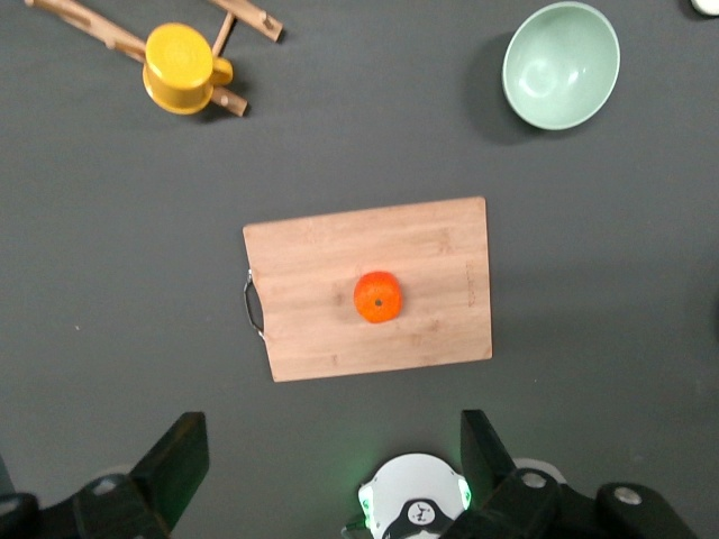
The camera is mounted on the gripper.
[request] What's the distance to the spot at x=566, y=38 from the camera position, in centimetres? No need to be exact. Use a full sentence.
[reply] Relative to the camera, the spot at x=566, y=38 sits at a depth of 52 centimetres.
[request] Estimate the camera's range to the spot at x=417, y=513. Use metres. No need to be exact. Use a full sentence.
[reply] The spot at x=417, y=513 has a depth from the camera of 0.61 metres.
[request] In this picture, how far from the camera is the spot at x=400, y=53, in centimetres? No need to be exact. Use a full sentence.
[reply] The distance from the camera to the spot at x=400, y=53 is 55 centimetres.
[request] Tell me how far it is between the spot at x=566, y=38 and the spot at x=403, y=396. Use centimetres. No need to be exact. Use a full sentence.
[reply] From the spot at x=566, y=38 to the spot at x=403, y=396 it is 53 centimetres.
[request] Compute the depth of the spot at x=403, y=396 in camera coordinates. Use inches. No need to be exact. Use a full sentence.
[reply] The distance between the lens and the spot at x=403, y=396 is 27 inches.
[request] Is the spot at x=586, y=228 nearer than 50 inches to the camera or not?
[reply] Yes
